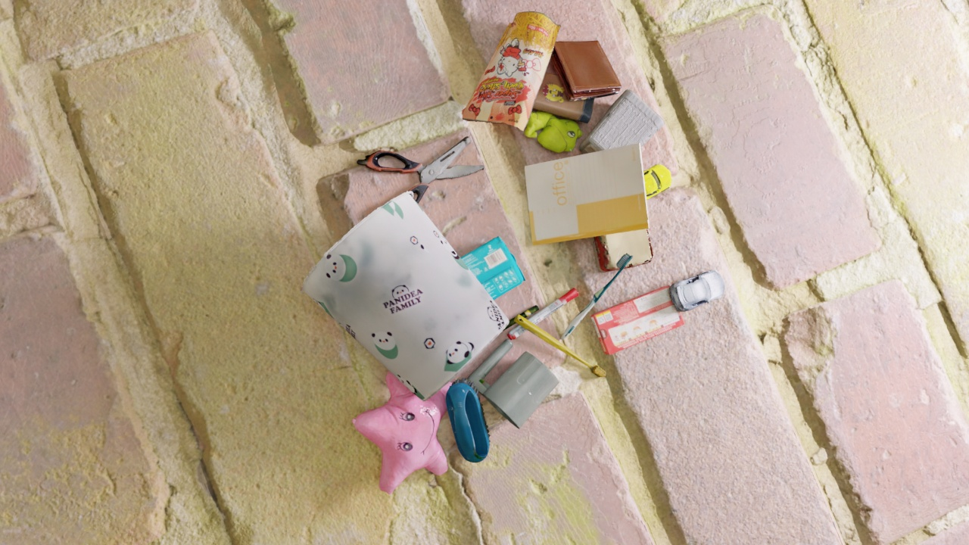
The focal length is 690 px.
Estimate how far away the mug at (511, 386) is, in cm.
116.4
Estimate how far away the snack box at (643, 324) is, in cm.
122.5
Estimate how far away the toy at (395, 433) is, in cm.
112.1
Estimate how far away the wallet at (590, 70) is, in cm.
122.9
